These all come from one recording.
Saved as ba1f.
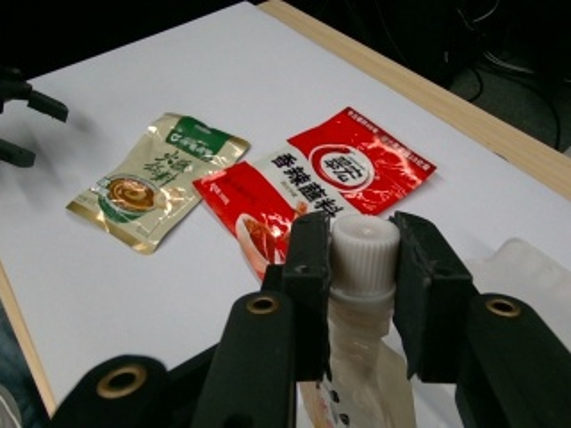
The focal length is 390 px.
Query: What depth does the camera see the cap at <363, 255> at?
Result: 8.9 centimeters
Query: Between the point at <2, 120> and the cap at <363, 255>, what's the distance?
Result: 63.7 centimeters
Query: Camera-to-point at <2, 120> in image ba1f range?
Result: 56.4 centimeters
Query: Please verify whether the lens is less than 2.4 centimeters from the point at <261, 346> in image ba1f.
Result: No
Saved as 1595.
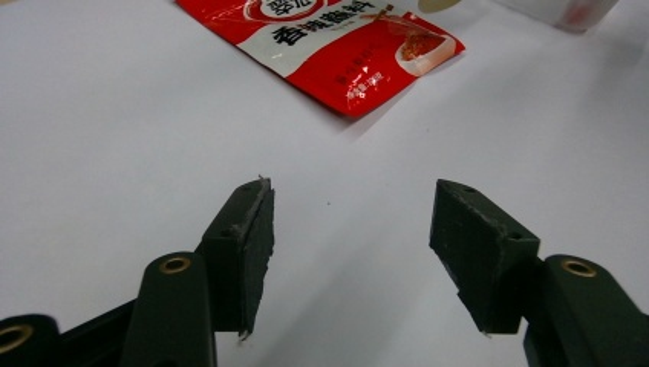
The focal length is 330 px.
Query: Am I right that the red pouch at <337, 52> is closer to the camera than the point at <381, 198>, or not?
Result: No
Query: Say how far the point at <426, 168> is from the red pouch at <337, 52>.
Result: 11.3 centimeters
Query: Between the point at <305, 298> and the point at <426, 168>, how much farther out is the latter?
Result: 5.4 centimeters
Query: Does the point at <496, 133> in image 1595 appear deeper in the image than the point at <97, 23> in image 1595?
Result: No
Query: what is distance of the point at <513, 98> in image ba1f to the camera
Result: 154.8 centimeters
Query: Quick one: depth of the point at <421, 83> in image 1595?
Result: 26.4 centimeters
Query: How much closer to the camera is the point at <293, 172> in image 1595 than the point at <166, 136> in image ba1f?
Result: 29.6 centimeters
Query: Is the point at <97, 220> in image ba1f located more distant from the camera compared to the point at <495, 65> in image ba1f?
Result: No
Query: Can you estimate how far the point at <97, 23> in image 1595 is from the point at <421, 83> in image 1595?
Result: 27.3 centimeters
